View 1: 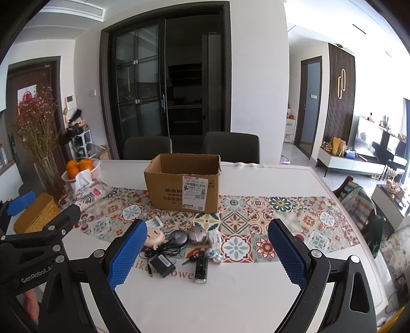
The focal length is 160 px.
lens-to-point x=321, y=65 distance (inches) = 69.6
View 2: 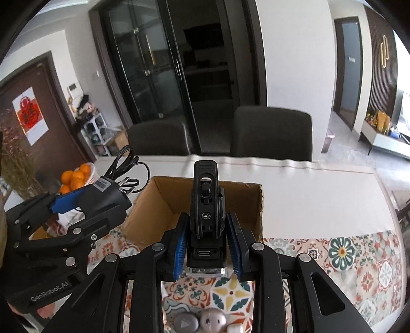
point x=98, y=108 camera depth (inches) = 59.9
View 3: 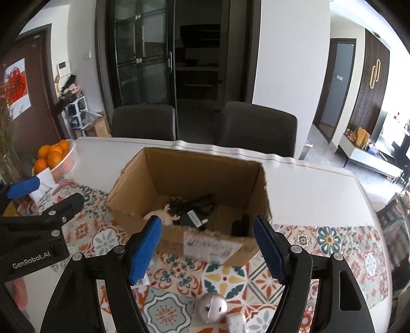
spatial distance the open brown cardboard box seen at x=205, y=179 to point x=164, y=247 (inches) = 6.1
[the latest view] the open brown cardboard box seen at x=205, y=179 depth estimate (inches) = 12.7
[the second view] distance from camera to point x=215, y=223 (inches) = 3.6
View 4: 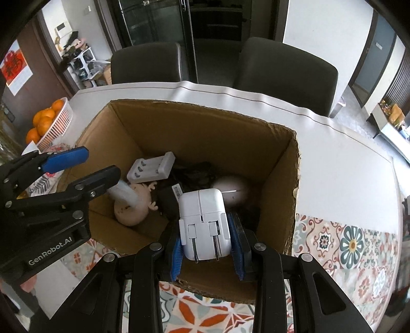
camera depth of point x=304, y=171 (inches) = 10.9
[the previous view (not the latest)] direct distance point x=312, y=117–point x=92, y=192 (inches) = 64.4
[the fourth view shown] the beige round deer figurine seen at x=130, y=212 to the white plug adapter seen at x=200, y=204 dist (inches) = 6.3
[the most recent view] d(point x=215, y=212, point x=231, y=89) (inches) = 15.7
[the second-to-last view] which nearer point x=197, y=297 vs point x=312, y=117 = point x=197, y=297
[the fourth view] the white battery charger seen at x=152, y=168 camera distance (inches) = 9.3
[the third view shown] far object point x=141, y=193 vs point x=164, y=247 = point x=141, y=193
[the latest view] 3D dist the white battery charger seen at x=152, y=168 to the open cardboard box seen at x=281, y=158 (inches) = 7.3
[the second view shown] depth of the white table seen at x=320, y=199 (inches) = 14.9
